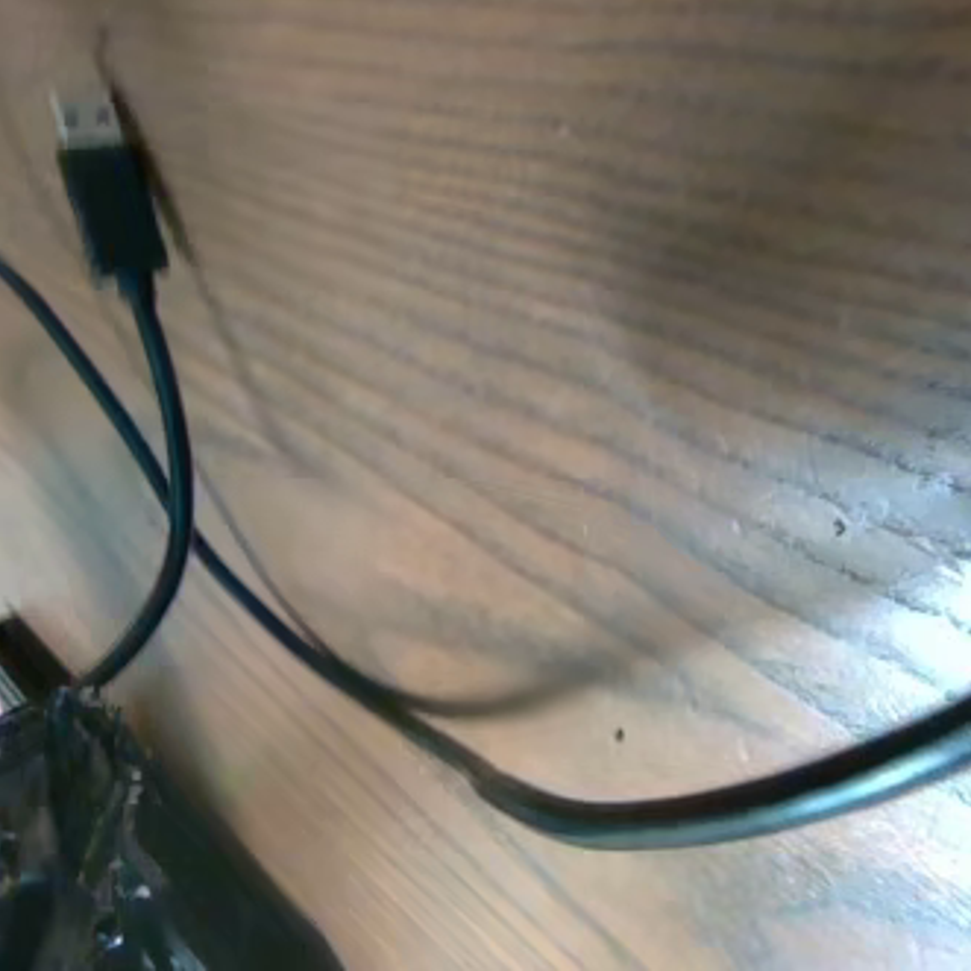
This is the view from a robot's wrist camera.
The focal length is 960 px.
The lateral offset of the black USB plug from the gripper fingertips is 3.9 inches to the left.
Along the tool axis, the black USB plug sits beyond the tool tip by 5.0 inches.
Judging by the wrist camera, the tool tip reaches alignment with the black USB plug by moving up.
